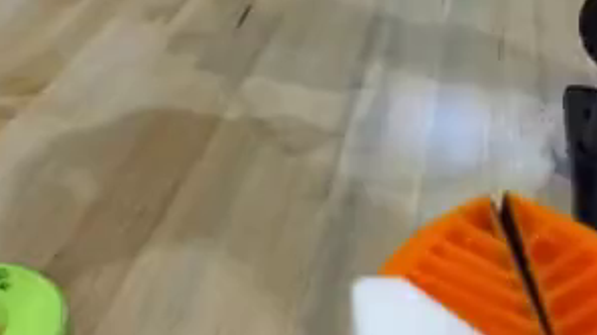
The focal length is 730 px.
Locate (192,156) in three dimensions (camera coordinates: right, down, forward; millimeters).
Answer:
(-69, -7, 487)

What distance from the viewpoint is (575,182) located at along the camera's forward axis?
18.50 inches

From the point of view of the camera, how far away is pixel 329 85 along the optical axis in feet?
1.865

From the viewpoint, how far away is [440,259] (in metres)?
0.145

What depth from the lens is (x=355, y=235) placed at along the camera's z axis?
1.405 feet

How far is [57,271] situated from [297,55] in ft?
0.943

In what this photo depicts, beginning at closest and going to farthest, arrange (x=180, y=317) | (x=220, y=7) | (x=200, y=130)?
1. (x=180, y=317)
2. (x=200, y=130)
3. (x=220, y=7)

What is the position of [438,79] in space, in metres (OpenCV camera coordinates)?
(0.112, -0.070, 0.584)

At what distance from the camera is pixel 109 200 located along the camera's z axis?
17.50 inches

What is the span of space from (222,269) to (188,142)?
0.127 meters

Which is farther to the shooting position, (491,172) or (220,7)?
(220,7)

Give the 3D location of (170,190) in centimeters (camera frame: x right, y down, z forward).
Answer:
(-7.9, 1.4, 45.6)

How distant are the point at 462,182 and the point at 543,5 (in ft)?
1.057

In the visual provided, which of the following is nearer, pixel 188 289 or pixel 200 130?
pixel 188 289

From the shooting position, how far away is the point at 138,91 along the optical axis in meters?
0.549

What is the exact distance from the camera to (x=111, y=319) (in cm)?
36.9

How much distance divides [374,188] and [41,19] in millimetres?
351

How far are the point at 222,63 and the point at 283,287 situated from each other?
0.825 feet

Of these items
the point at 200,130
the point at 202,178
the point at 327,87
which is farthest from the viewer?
the point at 327,87

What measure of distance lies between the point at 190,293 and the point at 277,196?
95 millimetres

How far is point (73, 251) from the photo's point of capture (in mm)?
409

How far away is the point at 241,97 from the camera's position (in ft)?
1.801

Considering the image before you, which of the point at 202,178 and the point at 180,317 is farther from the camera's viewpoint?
the point at 202,178
